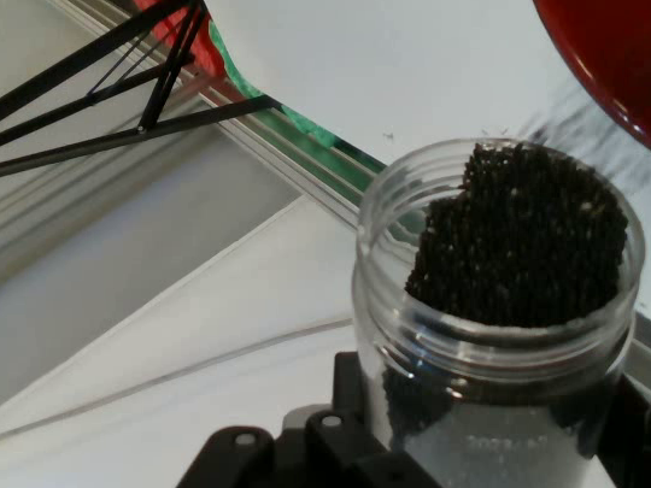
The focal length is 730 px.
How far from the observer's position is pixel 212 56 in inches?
40.80

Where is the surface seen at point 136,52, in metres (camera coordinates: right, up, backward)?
(-0.323, 0.329, -1.272)

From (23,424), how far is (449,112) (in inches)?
23.76

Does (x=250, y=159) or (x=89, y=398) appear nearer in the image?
(x=89, y=398)

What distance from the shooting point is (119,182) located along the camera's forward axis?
107.4 cm

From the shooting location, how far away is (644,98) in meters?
0.257

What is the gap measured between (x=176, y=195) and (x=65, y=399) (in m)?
0.337

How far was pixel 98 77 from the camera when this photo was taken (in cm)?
139.2

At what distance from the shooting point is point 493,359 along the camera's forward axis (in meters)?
0.140

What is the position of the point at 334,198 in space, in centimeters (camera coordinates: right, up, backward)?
(1.0, 5.3, -83.8)

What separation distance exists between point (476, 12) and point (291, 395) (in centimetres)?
45.1

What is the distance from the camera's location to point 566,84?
372 millimetres

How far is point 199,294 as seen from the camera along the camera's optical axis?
88.0 centimetres

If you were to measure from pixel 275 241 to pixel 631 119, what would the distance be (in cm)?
66.9

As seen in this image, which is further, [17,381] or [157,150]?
[157,150]

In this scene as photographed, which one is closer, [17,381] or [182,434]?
[182,434]

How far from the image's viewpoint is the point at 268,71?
0.720 meters
